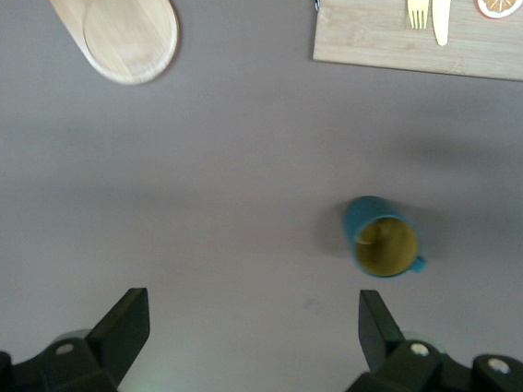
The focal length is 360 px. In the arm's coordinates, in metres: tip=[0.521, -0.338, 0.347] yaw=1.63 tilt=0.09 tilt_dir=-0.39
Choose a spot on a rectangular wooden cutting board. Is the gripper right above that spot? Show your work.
Rectangular wooden cutting board: pixel (375, 32)
Going straight down, the gripper lands at: (278, 175)
Error right in the image ≈ 0.128 m
Error up in the image ≈ 0.187 m
Image right, in the arm's axes = (cos(yaw), sin(yaw)) = (cos(1.63), sin(1.63)) = (-0.059, 0.998)
Image up, in the arm's axes = (-sin(yaw), cos(yaw)) = (-0.998, -0.059)
Move = error right × image right + error up × image up = 0.128 × (-0.059, 0.998) + 0.187 × (-0.998, -0.059) = (-0.194, 0.117) m
Target = tip + move = (0.521, -0.338) + (-0.194, 0.117) = (0.327, -0.221) m
Distance to move = √((-0.194)² + 0.117²) = 0.227 m
Lined up (within 0.02 m)? 0.227 ≥ 0.02, so no
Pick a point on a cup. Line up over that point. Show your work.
Cup: pixel (383, 238)
Going straight down, the gripper lands at: (278, 175)
Error right in the image ≈ 0.143 m
Error up in the image ≈ -0.086 m
Image right, in the arm's axes = (cos(yaw), sin(yaw)) = (cos(1.63), sin(1.63)) = (-0.059, 0.998)
Image up, in the arm's axes = (-sin(yaw), cos(yaw)) = (-0.998, -0.059)
Move = error right × image right + error up × image up = 0.143 × (-0.059, 0.998) + (-0.086) × (-0.998, -0.059) = (0.077, 0.148) m
Target = tip + move = (0.521, -0.338) + (0.077, 0.148) = (0.598, -0.190) m
Distance to move = √(0.077² + 0.148²) = 0.167 m
Lined up to begin with (within 0.02 m)? 0.167 ≥ 0.02, so no
